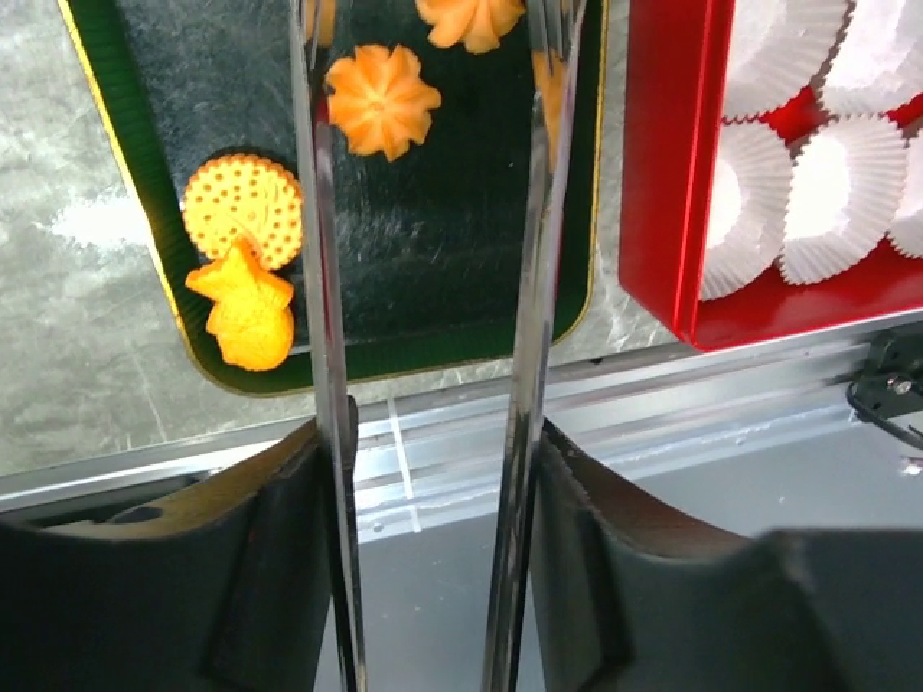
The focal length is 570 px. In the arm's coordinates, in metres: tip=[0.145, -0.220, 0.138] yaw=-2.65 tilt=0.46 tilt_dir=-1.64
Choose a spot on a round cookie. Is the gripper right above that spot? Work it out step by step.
Round cookie: at (241, 206)
Spot straight below the gripper: (378, 260)
Gap right in the picture ~ -0.054 m
Gap up in the picture ~ 0.031 m
Picture right, in the arm's axes = (cos(yaw), sin(yaw)) = (cos(-2.65), sin(-2.65)) = (-0.882, -0.472)
Picture up, in the arm's axes = (-sin(yaw), cos(yaw)) = (0.472, -0.882)
Move = gap right * picture right + gap up * picture up = -0.054 * (-0.882, -0.472) + 0.031 * (0.472, -0.882) = (0.062, -0.002) m
Goal = tip + move = (0.145, -0.220) + (0.062, -0.002) = (0.207, -0.222) m
Length of the move = sqrt(0.062**2 + (-0.002)**2) = 0.062 m
Lined up (within 0.02 m)? 0.062 >= 0.02, so no
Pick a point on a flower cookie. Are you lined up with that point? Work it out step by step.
Flower cookie: at (382, 101)
Spot straight below the gripper: (378, 260)
Gap right in the picture ~ 0.004 m
Gap up in the picture ~ 0.068 m
Picture right, in the arm's axes = (cos(yaw), sin(yaw)) = (cos(-2.65), sin(-2.65)) = (-0.882, -0.472)
Picture up, in the arm's axes = (-sin(yaw), cos(yaw)) = (0.472, -0.882)
Move = gap right * picture right + gap up * picture up = 0.004 * (-0.882, -0.472) + 0.068 * (0.472, -0.882) = (0.029, -0.062) m
Goal = tip + move = (0.145, -0.220) + (0.029, -0.062) = (0.174, -0.282) m
Length of the move = sqrt(0.029**2 + (-0.062)**2) = 0.068 m
Lined up (within 0.02 m)? 0.068 >= 0.02, so no
